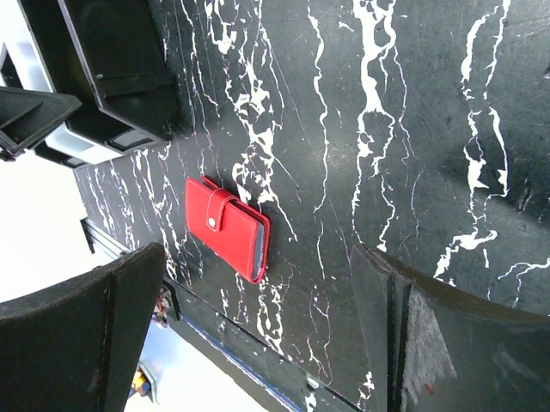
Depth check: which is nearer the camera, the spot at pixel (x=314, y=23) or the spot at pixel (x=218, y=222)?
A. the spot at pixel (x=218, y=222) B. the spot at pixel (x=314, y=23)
B
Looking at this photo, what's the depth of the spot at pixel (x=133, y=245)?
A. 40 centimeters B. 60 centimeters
B
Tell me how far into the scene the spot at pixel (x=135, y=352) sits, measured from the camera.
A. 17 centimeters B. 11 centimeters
B
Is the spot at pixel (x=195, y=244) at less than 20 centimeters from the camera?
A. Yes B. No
B
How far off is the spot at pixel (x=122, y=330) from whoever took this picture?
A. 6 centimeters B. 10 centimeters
B
